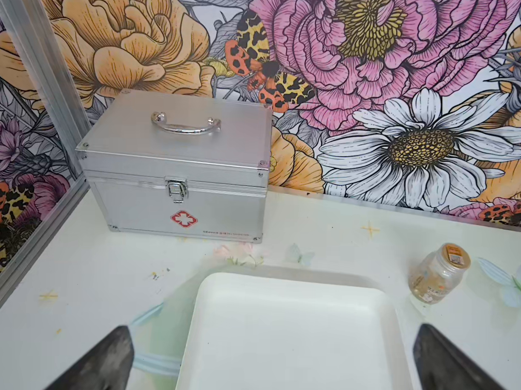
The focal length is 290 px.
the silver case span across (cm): 24.6
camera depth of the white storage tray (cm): 37.1
